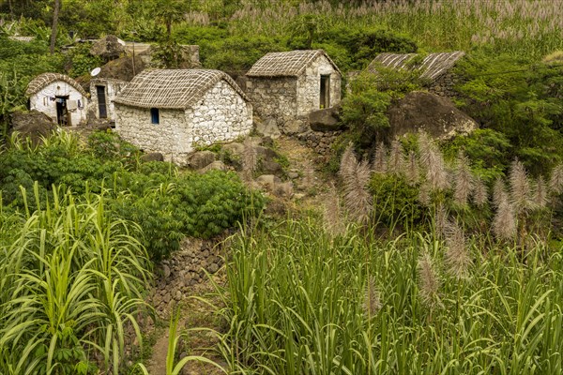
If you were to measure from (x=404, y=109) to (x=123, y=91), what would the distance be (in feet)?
32.3

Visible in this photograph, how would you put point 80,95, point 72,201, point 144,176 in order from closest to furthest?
point 72,201, point 144,176, point 80,95

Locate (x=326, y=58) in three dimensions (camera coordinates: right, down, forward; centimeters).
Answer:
(167, -482, 1978)

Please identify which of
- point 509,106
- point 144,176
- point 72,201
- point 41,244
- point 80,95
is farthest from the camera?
point 80,95

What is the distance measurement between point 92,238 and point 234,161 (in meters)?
9.41

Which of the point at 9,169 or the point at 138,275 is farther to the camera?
the point at 9,169

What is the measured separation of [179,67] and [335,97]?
279 inches

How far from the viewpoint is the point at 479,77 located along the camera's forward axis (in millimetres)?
15680

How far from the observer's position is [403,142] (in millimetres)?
13352

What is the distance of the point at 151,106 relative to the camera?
1683 centimetres

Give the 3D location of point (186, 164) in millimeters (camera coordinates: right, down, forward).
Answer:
(-2963, -715, 16469)

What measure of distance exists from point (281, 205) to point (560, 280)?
269 inches

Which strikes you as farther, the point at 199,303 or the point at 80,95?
the point at 80,95

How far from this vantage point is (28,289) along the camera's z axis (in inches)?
236

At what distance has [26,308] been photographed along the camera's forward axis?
5.65 metres

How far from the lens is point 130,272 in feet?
24.6

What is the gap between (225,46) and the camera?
80.7 ft

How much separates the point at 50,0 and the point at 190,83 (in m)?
23.9

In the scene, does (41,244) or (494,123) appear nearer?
(41,244)

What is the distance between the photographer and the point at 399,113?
48.2 ft

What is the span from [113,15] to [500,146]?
93.0ft

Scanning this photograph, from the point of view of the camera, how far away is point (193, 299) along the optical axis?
30.3ft

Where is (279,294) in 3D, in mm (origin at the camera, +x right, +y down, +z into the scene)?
(-27, 1259, 6203)
